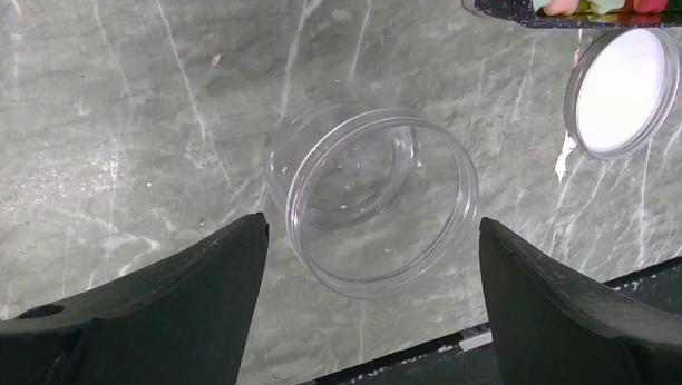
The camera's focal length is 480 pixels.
Checking the surface at (100, 36) against the surface at (432, 42), the farther from the camera turns out to be the surface at (432, 42).
The surface at (351, 266) lies at a distance from the surface at (100, 36) of about 16.8 cm.
The distance between the lens and the surface at (562, 217) is 32.1 cm.
The real-world distance between the surface at (537, 336) and the surface at (202, 323) is approximately 6.7 cm.
Looking through the camera, the surface at (15, 161) is about 20.6 cm away.
The surface at (202, 323) lies at roughly 10.4 cm from the camera.
The z-distance from the camera to the surface at (537, 336) is 8.8 cm.
In camera coordinates, the surface at (351, 266) has a depth of 28.1 cm.
